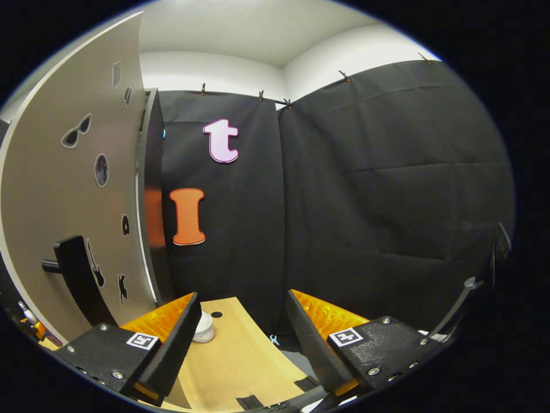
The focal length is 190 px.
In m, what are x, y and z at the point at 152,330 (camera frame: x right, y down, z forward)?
(-0.065, 0.082, 0.063)

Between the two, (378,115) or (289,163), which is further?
(289,163)

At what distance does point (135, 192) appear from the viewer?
308 millimetres

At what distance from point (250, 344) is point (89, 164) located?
0.753m

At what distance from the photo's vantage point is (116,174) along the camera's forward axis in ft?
0.641

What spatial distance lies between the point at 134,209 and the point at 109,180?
153 millimetres

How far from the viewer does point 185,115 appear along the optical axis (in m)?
0.790

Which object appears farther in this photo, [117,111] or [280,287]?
[280,287]

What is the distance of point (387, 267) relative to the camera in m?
0.570

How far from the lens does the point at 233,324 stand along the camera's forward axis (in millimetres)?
615

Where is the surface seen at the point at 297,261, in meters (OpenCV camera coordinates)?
(0.133, 0.348, 0.977)

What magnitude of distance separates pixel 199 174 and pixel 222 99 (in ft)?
1.887

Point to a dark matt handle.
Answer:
[73,269]

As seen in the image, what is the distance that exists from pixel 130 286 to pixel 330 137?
3.223 ft

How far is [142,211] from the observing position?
0.320 meters

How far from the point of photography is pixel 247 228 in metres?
0.947

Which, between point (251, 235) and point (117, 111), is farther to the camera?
point (251, 235)

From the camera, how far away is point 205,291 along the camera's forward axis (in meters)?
0.834
